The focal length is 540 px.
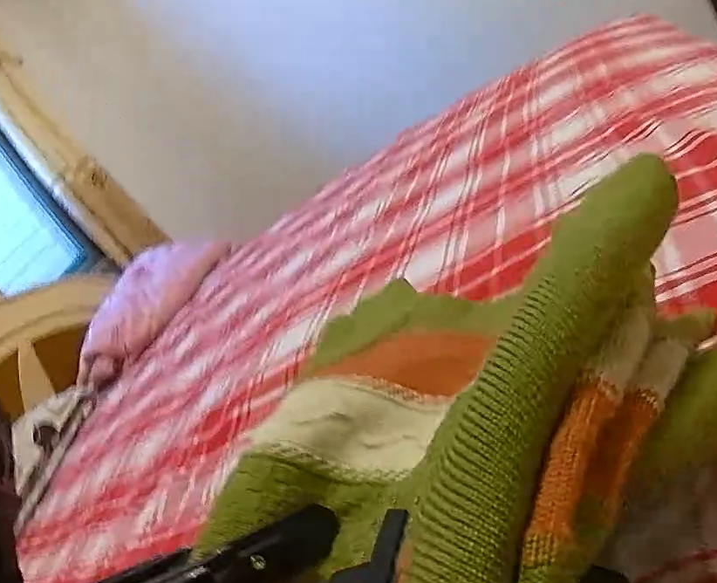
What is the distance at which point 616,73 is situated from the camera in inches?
25.21

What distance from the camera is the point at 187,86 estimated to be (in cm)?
230.4

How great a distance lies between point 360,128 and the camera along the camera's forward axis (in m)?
2.289

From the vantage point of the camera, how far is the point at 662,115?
43.4 cm

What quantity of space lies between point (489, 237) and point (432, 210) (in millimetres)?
193

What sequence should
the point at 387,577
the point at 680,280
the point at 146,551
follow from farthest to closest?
the point at 146,551 → the point at 680,280 → the point at 387,577

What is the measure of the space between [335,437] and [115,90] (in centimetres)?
267.8

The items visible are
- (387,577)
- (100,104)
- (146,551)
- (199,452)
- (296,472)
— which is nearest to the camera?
(387,577)

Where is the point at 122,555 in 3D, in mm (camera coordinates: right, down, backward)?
(-281, 275, -511)

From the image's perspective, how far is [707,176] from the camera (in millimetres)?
307

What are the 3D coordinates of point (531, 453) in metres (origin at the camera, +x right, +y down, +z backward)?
(0.028, 0.026, -0.081)

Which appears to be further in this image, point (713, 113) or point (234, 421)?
point (234, 421)

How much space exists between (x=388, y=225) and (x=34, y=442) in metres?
1.148

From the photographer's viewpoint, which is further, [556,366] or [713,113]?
[713,113]

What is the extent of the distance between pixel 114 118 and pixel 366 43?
50.03 inches

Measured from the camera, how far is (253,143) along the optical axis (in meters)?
2.403

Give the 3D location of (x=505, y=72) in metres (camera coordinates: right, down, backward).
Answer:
(0.556, -0.927, -2.038)

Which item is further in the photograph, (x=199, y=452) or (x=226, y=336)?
(x=226, y=336)

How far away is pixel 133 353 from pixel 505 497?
1.535 meters

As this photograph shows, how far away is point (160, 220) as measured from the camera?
233.1 cm

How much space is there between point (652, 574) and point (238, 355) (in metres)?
0.618

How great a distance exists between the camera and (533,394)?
8.5cm

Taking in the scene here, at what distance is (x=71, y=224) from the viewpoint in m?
2.068
